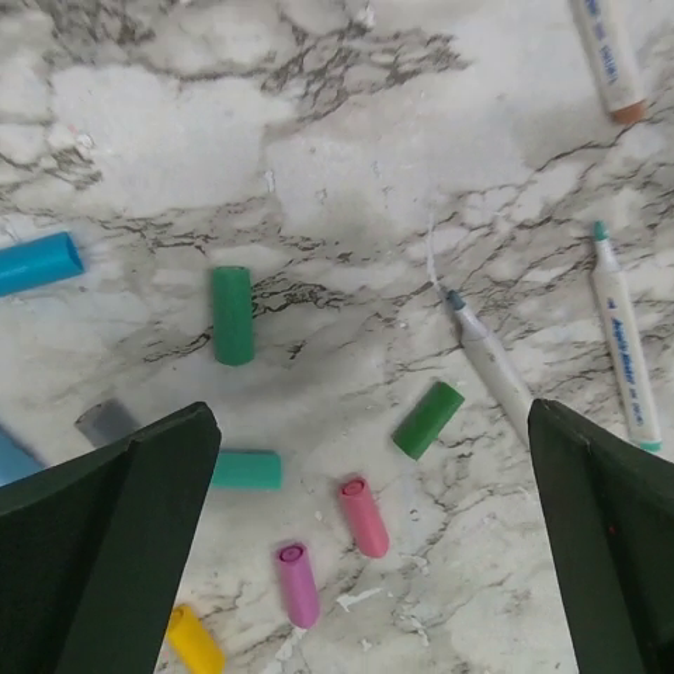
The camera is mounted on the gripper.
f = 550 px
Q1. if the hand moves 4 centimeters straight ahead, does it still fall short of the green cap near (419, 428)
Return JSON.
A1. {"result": false}

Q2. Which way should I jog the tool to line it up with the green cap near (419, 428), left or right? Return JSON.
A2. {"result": "right"}

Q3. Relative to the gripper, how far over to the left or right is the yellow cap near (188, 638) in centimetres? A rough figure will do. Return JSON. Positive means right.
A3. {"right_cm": -7}

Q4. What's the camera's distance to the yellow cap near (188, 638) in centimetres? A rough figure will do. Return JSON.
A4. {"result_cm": 20}

